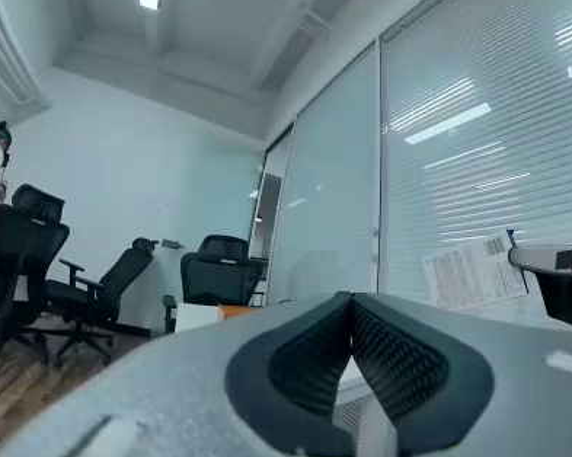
From where this photo was taken, how far away is the spot at pixel x=422, y=275? [m]
0.60 m
From where this photo was taken, how far away is the spot at pixel x=216, y=172? [m]
2.54 m
From where this photo was taken, how far away is the spot at pixel x=184, y=118? [m]
2.45 m
From where this photo was taken, how far away is the spot at pixel x=165, y=280? [m]
2.29 m
From where this photo was taken, how far away is the spot at pixel x=449, y=192? [m]
0.54 m
From where this photo was taken, how far away is the spot at pixel x=159, y=137? [m]
2.33 m
Guess how far the spot at pixel x=188, y=246 is from the lens. [m]
2.39 m
